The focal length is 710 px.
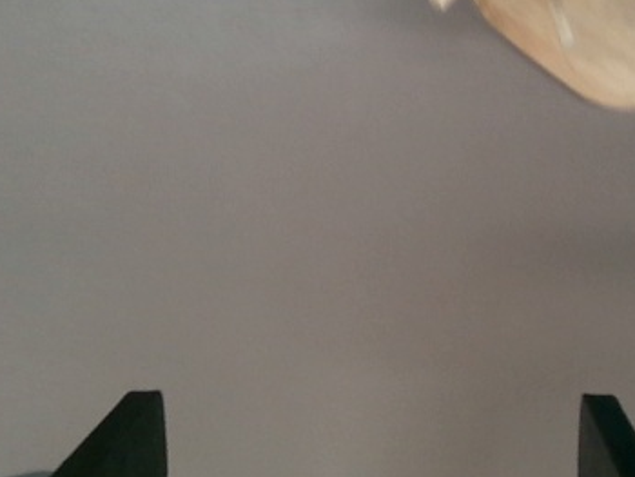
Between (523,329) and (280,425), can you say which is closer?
(523,329)

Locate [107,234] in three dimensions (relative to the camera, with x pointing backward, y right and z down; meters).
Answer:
(-0.679, -0.189, -0.005)

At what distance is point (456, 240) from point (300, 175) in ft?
0.49

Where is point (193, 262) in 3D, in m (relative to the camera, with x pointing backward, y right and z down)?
(-0.670, -0.111, 0.020)

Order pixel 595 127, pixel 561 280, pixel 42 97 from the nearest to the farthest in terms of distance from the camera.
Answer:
pixel 595 127 → pixel 561 280 → pixel 42 97

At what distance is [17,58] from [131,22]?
111 mm

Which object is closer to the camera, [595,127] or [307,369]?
[595,127]

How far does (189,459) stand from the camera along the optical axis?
2.376 ft

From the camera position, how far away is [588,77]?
0.55 metres

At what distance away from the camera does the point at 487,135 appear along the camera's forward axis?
590 mm

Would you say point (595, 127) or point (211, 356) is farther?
point (211, 356)

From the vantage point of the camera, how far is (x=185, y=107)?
0.63m

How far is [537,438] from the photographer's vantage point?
0.65m

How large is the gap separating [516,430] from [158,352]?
1.126 feet

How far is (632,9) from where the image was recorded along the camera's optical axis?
1.744ft

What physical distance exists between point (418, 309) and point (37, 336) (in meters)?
0.36

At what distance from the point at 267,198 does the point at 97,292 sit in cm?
18.9

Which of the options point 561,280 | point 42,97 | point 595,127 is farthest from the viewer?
point 42,97

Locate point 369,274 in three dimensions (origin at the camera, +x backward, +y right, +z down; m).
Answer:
(-0.642, 0.048, 0.032)

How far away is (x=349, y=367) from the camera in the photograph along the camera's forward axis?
669 millimetres

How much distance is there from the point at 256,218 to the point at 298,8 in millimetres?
190

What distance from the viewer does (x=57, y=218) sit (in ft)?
2.24

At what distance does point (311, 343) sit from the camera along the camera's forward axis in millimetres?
670
